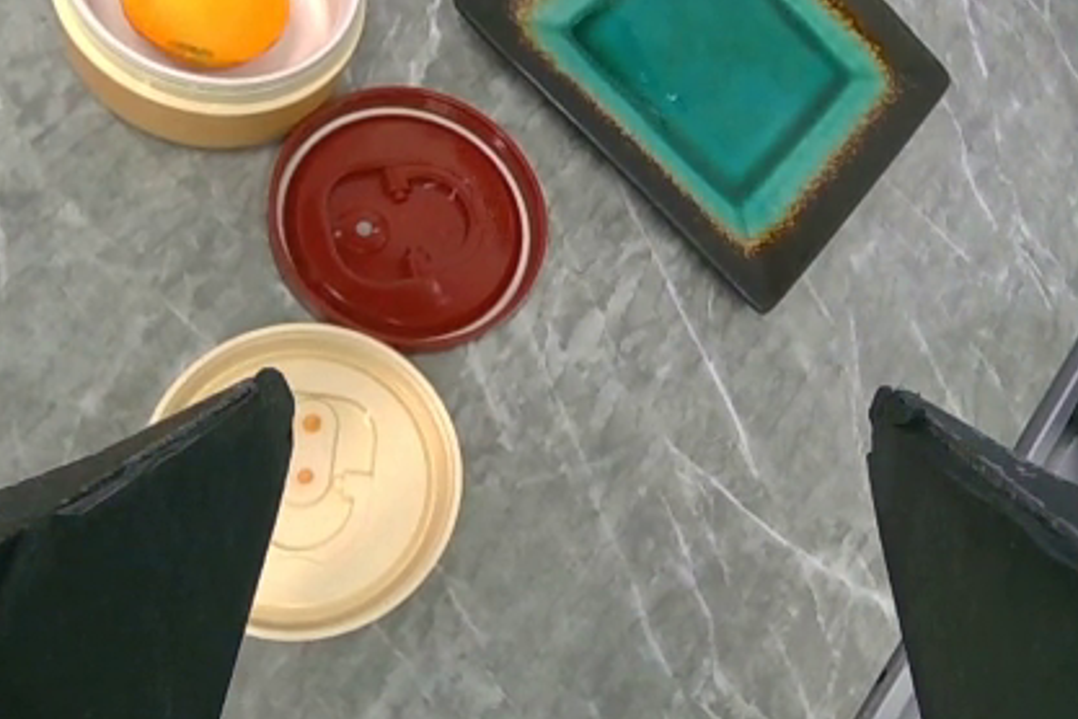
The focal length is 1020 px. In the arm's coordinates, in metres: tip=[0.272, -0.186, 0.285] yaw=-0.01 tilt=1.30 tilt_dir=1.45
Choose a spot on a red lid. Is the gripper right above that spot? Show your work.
Red lid: pixel (404, 203)
Going straight down, the gripper lands at: (334, 581)
Error right in the image ≈ 0.011 m
Error up in the image ≈ 0.160 m
Image right, in the arm's axes = (cos(yaw), sin(yaw)) = (cos(-0.01), sin(-0.01)) = (1.000, -0.010)
Image up, in the arm's axes = (-sin(yaw), cos(yaw)) = (0.010, 1.000)
Move = error right × image right + error up × image up = 0.011 × (1.000, -0.010) + 0.160 × (0.010, 1.000) = (0.013, 0.160) m
New position = tip + move = (0.272, -0.186) + (0.013, 0.160) = (0.285, -0.026) m
Distance to move = √(0.013² + 0.160²) = 0.161 m
Lined up (within 0.02 m)? 0.161 ≥ 0.02, so no
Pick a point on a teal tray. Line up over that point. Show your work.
Teal tray: pixel (691, 21)
Going straight down, the gripper lands at: (334, 581)
Error right in the image ≈ 0.147 m
Error up in the image ≈ 0.289 m
Image right, in the arm's axes = (cos(yaw), sin(yaw)) = (cos(-0.01), sin(-0.01)) = (1.000, -0.010)
Image up, in the arm's axes = (-sin(yaw), cos(yaw)) = (0.010, 1.000)
Move = error right × image right + error up × image up = 0.147 × (1.000, -0.010) + 0.289 × (0.010, 1.000) = (0.150, 0.288) m
New position = tip + move = (0.272, -0.186) + (0.150, 0.288) = (0.422, 0.102) m
Distance to move = √(0.150² + 0.288²) = 0.325 m
Lined up already (within 0.02 m)? 0.325 ≥ 0.02, so no
